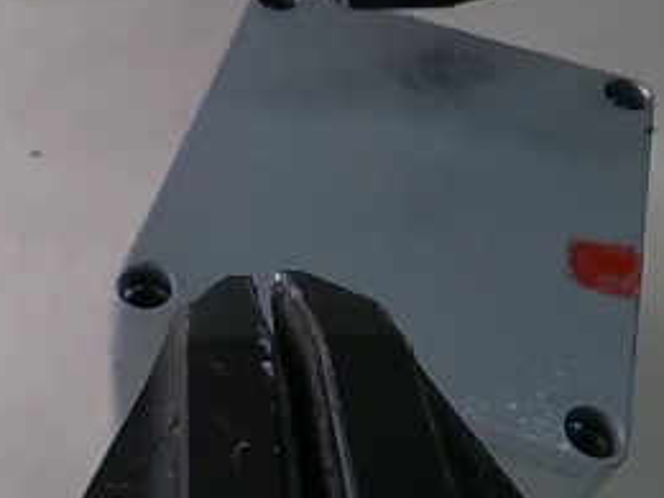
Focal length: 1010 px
**Question:** Which is further off, the surface at (420, 432) or the lid at pixel (412, 220)? Answer in a sentence.
**Answer:** The more distant is the lid at pixel (412, 220).

**Question:** Which one is closer up, the surface at (192, 241) or the surface at (305, 11)? Answer in a sentence.
**Answer:** The surface at (192, 241) is nearer.

**Question:** Does the camera see the surface at (478, 103) at a greater distance than the surface at (476, 386)?
**Answer:** yes

